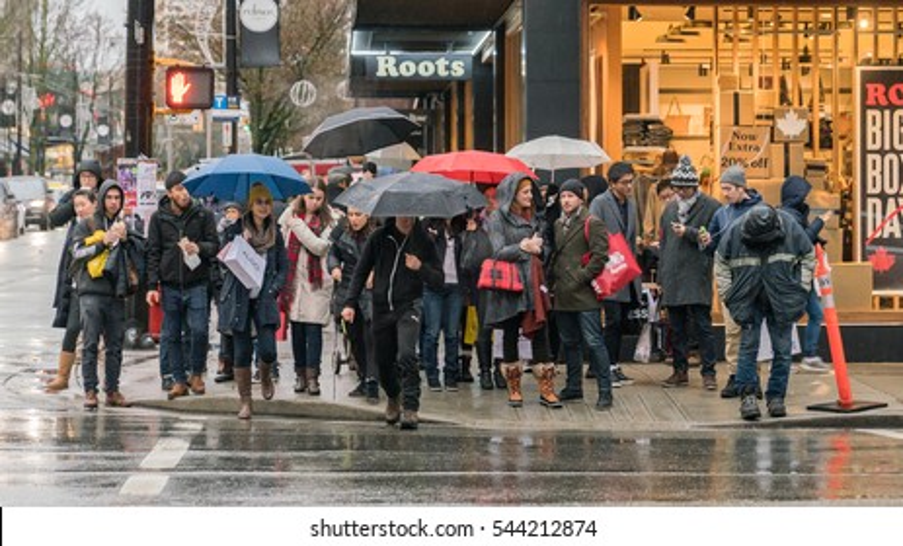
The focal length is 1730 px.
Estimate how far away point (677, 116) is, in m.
18.766
